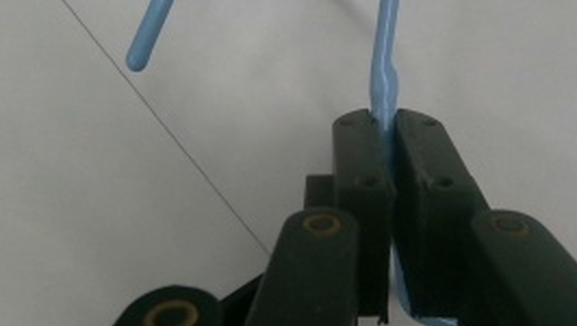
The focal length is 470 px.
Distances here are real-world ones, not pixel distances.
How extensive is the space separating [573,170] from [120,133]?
12.9 centimetres

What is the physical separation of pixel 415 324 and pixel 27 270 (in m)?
0.108

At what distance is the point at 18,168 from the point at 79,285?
0.037m

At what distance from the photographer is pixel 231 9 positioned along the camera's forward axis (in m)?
0.138

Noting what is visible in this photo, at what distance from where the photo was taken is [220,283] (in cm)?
13.5

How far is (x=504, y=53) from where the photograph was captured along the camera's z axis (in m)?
0.128

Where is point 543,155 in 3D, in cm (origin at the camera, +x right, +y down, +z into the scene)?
(7.2, -0.2, 12.6)

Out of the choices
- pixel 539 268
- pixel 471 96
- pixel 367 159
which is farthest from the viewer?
pixel 471 96

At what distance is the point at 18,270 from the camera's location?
0.463ft

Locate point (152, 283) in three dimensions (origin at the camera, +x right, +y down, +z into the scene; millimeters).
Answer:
(-37, 33, 137)

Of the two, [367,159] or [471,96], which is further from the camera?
[471,96]

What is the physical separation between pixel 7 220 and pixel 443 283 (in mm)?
123

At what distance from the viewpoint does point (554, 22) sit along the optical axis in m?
0.127

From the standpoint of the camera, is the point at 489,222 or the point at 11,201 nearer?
the point at 489,222

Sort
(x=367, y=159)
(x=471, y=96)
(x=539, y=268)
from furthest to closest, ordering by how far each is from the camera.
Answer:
(x=471, y=96) → (x=367, y=159) → (x=539, y=268)

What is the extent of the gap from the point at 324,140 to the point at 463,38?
0.164 ft

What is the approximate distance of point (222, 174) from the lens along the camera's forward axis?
0.136m

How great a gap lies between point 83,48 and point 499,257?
0.127 meters

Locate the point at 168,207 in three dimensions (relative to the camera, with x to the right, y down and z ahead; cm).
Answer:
(-3.3, 1.2, 13.7)

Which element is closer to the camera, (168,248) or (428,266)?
(428,266)

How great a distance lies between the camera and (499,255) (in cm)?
6.2

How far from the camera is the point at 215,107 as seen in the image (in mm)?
137

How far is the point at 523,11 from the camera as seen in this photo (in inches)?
5.05
